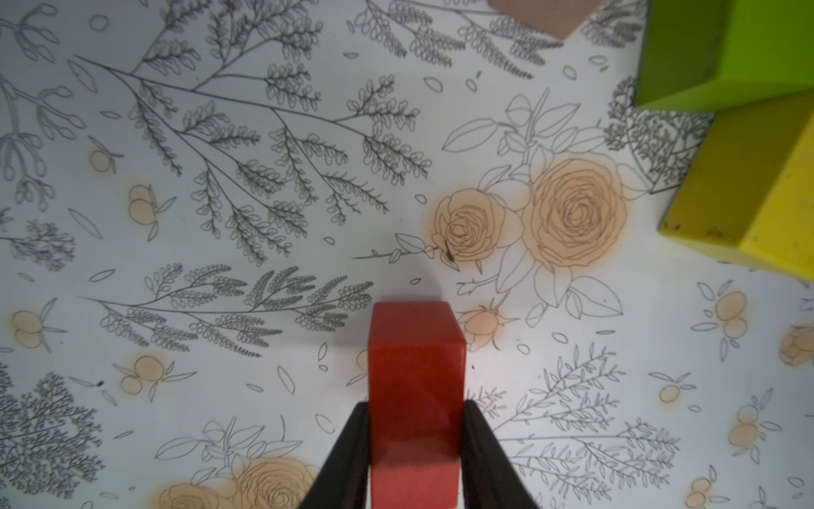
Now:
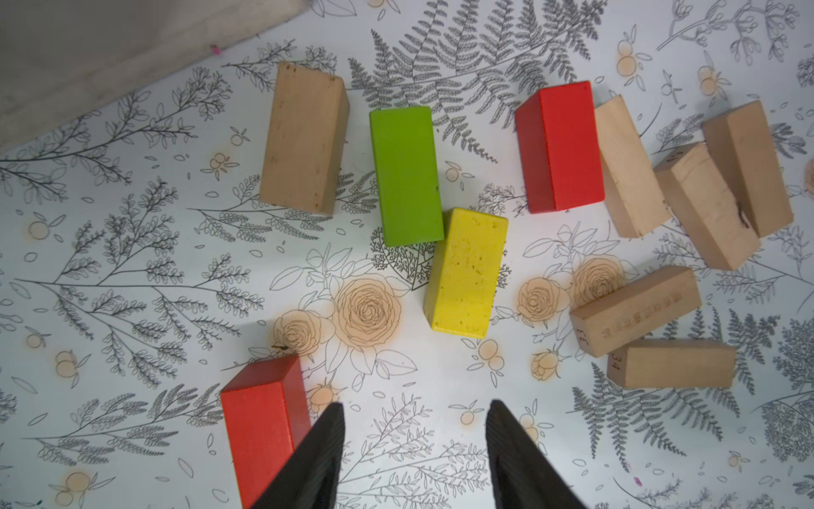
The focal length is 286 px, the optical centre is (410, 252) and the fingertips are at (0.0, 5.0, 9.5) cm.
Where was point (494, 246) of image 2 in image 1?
out of view
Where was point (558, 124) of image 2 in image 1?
out of view
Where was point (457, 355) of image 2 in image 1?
[685, 305]
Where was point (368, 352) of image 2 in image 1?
[561, 274]
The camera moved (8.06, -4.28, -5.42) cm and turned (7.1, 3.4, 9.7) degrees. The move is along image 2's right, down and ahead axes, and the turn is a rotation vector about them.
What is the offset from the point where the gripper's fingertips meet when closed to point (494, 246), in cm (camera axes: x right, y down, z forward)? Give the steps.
Match in image 1: out of view, so can't triangulate
Depth by eye ≈ 14.4 cm
Right of the camera = (x - centre x) * depth / focal length = (494 - 410) * 14.4 / 286 = 4.2 cm
Down from the camera = (y - centre y) * depth / focal length = (246 - 252) * 14.4 / 286 = -0.3 cm
Offset = (right, down, depth) - fingertips = (4.2, -0.3, 14.4) - (0.0, 5.0, 9.5) = (4.2, -5.3, 4.9) cm
Is that point where the fingertips would close? no
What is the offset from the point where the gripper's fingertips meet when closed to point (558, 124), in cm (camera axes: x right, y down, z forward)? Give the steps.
Match in image 1: out of view, so can't triangulate
Depth by eye ≈ 14.5 cm
Right of the camera ≈ 7.5 cm
Down from the camera ≈ -6.1 cm
Offset = (right, down, depth) - fingertips = (7.5, -6.1, 14.5) - (0.0, 5.0, 9.5) = (7.5, -11.1, 5.0) cm
Is that point where the fingertips would close? no
